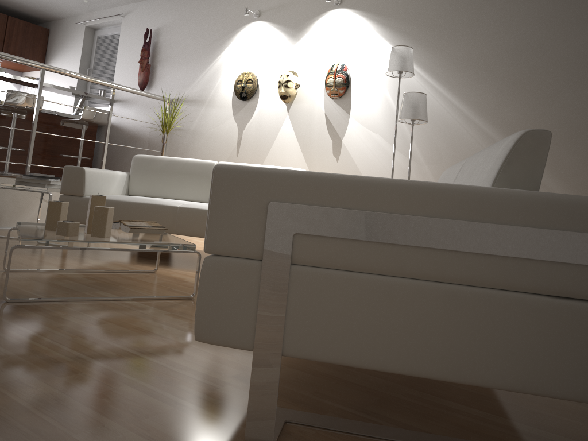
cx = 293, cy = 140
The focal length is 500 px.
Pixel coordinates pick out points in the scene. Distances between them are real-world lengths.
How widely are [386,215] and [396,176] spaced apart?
3153 mm

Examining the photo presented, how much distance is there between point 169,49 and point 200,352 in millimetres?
4904

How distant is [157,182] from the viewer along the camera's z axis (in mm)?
4047

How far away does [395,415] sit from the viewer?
1262mm

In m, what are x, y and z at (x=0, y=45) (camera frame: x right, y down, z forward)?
(-4.14, -1.34, 7.10)

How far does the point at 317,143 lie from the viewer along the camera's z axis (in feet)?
15.1

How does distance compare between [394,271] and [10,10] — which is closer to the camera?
[394,271]

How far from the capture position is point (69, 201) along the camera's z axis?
11.4 ft

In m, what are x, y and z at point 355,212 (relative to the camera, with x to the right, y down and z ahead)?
(0.13, 0.15, 1.06)

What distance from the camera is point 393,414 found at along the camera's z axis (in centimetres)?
127

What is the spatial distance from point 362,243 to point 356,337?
0.19 meters

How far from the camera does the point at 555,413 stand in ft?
4.52

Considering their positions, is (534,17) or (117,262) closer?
(117,262)

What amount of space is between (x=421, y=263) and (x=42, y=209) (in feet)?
14.5

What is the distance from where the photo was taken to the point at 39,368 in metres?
1.34

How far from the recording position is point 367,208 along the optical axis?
3.48ft

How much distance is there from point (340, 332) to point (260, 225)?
28 cm

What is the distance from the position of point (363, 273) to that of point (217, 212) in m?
0.34

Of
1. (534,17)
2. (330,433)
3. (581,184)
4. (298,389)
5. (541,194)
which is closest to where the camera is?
(541,194)

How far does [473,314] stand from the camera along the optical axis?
39.4 inches

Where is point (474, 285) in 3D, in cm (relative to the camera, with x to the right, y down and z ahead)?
(36, 29, 101)

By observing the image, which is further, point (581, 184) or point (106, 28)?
point (106, 28)

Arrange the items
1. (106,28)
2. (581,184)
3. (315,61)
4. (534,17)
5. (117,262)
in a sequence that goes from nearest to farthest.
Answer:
1. (117,262)
2. (581,184)
3. (534,17)
4. (315,61)
5. (106,28)
